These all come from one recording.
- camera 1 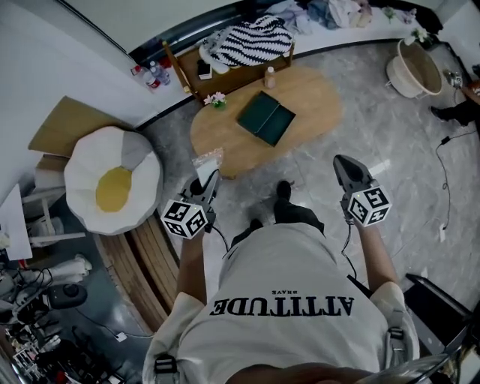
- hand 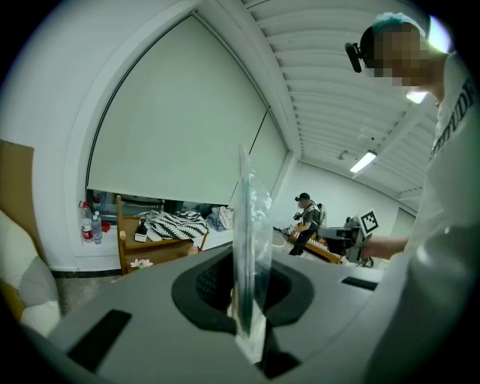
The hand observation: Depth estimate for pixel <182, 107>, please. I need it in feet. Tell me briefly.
Around 2.6 ft.
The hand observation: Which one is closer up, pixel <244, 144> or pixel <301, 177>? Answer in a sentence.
Pixel <244, 144> is closer to the camera.
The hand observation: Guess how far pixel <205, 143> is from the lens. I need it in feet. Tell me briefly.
About 3.8 ft.
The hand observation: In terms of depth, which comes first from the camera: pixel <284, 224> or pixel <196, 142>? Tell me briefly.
Pixel <196, 142>, it seems.
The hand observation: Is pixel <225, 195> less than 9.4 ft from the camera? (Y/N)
Y.
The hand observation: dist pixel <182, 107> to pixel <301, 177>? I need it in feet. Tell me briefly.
Straight line: 13.2 ft.
